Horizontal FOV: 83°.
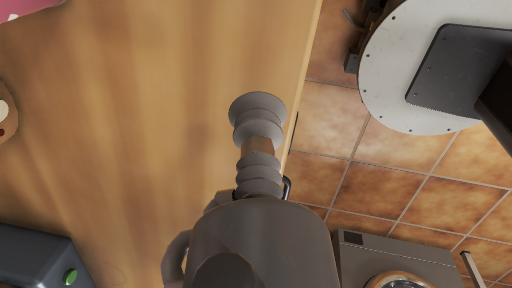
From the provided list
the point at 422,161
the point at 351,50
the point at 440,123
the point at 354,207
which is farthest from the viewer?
the point at 354,207

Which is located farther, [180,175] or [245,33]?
[180,175]

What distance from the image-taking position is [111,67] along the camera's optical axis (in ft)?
0.634

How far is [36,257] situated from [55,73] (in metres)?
0.231

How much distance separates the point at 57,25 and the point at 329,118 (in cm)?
110.8

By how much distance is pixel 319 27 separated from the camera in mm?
992

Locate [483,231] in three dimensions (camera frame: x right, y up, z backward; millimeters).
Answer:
(1134, -436, -1454)

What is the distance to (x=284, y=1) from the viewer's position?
0.497ft

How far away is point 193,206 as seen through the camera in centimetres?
27.2

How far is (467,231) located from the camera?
1.473m

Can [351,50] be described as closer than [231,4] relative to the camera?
No

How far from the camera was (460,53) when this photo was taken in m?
0.722

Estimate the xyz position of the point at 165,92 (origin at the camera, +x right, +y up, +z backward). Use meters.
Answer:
(-0.062, 0.035, -0.198)

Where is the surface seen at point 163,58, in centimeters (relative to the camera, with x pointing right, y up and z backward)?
(-5.8, 5.4, -18.3)

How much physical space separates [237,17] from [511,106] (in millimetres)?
777

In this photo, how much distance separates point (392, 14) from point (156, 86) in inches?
27.73

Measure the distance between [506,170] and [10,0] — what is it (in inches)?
62.73

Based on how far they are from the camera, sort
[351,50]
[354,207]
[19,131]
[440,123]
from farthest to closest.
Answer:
[354,207] > [351,50] > [440,123] > [19,131]

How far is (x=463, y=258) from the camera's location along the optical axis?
1554 millimetres

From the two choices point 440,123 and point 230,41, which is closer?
point 230,41

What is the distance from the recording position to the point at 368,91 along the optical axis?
839 millimetres

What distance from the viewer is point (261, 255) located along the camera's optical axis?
0.062m

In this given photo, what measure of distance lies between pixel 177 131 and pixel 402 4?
70.2cm
